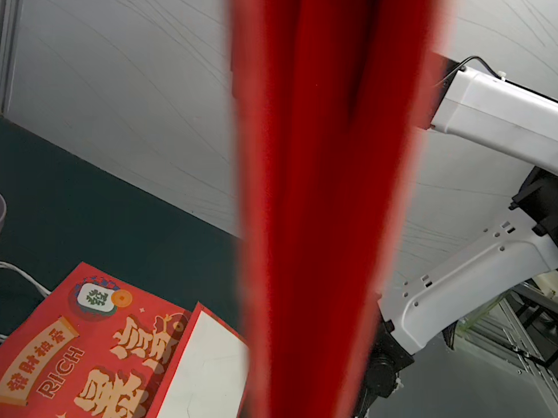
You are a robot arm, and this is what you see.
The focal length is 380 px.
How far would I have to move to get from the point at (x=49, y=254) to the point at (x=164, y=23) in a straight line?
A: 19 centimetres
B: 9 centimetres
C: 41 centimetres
C: 41 centimetres

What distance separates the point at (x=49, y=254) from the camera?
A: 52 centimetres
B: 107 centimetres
A: 52 centimetres

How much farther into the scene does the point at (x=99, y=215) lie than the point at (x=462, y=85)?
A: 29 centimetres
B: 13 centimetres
A: 29 centimetres

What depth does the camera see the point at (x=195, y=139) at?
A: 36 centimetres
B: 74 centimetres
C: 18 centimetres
B: 74 centimetres

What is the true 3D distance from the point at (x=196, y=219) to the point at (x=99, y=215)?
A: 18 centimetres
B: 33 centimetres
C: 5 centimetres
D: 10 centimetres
A: 18 centimetres

